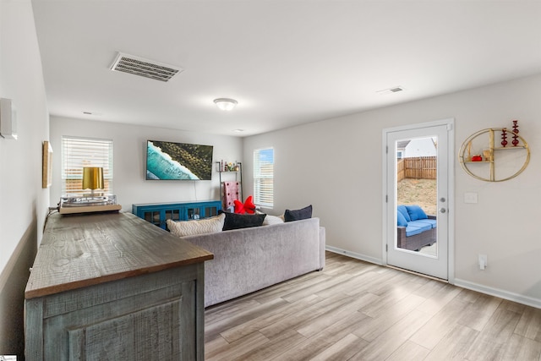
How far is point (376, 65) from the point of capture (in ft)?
8.49

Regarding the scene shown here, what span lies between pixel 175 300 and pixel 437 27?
2414 mm

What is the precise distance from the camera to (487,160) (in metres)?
3.07

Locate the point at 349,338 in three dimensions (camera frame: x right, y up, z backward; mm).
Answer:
(653, -1306, -2229)

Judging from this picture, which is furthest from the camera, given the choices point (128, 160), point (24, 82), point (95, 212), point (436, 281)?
point (128, 160)

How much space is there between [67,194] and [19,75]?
4374 mm

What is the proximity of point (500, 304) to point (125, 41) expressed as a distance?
4388 mm

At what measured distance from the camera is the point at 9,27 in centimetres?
104

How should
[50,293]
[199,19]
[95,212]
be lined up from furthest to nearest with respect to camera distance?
[95,212] → [199,19] → [50,293]

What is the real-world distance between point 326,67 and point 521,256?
114 inches

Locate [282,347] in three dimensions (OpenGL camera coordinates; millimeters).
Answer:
(96, -1306, -2105)

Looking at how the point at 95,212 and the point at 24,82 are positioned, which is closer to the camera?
the point at 24,82

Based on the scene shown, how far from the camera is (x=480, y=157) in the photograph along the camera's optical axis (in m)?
3.09

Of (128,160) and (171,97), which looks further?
(128,160)

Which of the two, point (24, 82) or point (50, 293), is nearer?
point (50, 293)

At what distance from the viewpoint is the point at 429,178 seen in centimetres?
366

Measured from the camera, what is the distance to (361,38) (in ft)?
6.89

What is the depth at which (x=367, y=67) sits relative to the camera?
2.63m

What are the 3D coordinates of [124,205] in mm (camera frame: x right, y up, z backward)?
(-2918, -491, -5398)

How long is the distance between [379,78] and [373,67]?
0.33 metres

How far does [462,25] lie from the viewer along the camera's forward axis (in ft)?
6.40

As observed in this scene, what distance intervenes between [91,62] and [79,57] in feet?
0.33

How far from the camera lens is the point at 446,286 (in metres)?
3.32
